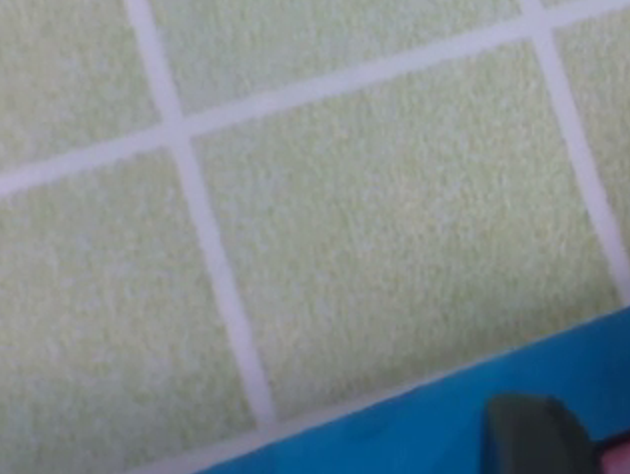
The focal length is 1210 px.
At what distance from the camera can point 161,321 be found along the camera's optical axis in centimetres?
15.4

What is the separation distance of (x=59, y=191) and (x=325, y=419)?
1.77 inches

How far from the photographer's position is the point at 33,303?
15.4 cm

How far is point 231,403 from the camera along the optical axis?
152 millimetres

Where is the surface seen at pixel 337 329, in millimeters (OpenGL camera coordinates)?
(3, -12, -154)

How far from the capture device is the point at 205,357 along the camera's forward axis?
153 mm

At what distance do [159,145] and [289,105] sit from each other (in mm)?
18

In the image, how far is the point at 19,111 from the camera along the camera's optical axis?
6.23 inches

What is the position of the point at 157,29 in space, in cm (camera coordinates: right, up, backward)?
(-2.1, 2.8, -16.1)

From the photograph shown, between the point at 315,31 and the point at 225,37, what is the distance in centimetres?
1.2

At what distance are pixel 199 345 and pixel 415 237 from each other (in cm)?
3.1

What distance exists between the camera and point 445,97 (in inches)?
6.32

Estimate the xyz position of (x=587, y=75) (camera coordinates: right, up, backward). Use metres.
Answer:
(0.036, 0.021, -0.161)

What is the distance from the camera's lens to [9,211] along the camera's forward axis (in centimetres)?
15.6

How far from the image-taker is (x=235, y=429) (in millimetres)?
151

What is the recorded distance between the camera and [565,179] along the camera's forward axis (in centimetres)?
15.9

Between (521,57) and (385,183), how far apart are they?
0.082 feet

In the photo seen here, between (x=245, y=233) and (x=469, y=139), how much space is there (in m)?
0.032
